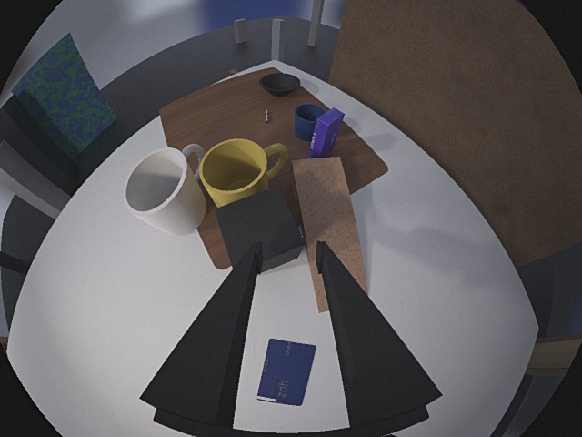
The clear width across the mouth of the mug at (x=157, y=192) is 7cm.
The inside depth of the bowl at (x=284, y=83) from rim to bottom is 2cm.
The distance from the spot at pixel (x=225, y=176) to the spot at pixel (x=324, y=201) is 12cm.
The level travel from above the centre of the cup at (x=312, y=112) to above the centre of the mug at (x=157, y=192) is 23cm.
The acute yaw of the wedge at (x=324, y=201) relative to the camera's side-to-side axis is 79 deg.
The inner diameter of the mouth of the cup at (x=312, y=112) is 4cm.
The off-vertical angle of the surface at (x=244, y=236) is 90 deg.
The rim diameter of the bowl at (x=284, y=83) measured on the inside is 7cm.
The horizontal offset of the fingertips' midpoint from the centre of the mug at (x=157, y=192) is 16cm.
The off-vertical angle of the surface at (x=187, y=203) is 3 deg.
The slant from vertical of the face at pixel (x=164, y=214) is 1 deg.
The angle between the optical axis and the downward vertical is 22 deg.
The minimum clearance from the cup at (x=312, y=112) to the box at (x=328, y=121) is 1cm.
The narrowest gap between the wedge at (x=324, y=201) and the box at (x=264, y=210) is 1cm.
